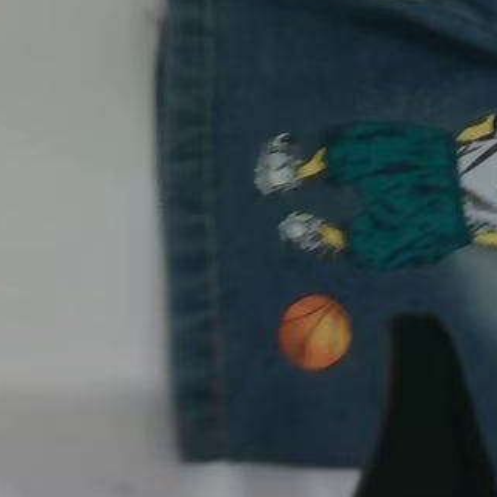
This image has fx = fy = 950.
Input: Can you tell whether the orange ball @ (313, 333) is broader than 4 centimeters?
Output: No
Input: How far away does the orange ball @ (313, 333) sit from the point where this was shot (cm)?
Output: Approximately 36.3 centimeters
